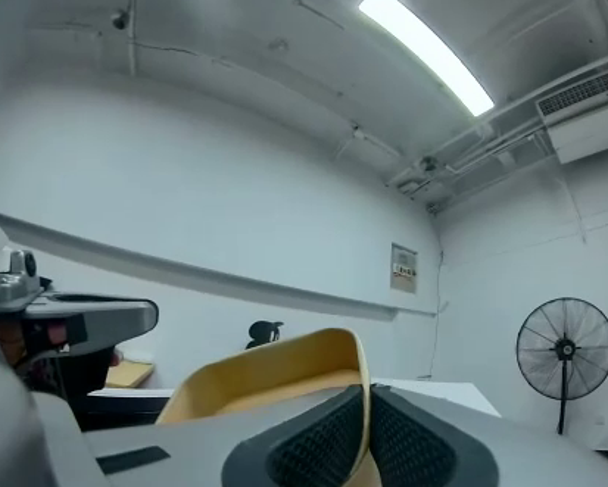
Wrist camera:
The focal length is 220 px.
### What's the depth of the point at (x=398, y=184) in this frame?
276.9 cm or so.

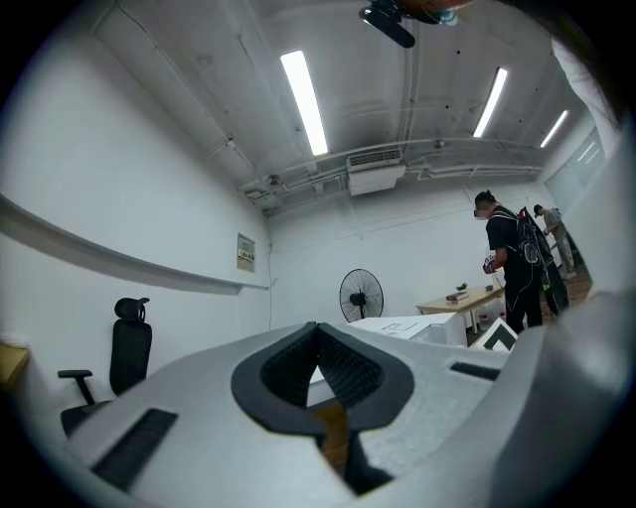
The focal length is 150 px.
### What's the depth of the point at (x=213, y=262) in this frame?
162.2 cm or so.

